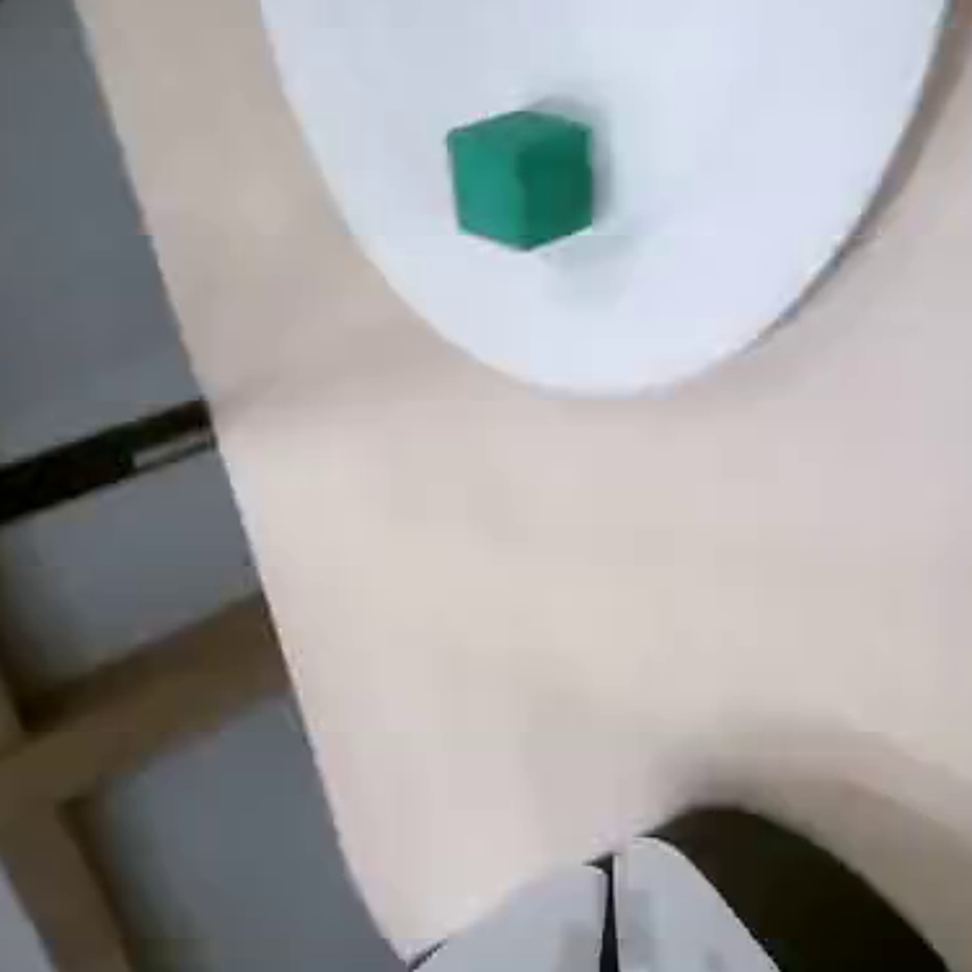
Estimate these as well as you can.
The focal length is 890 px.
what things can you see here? a green cube, a white plate-like disc, a pale tabletop, a gripper, part of a wooden frame
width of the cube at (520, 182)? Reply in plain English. Close to 2.5 cm.
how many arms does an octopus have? eight
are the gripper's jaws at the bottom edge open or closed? closed or nearly closed
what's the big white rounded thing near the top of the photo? it looks like a white plate or a similar flat, round surface.
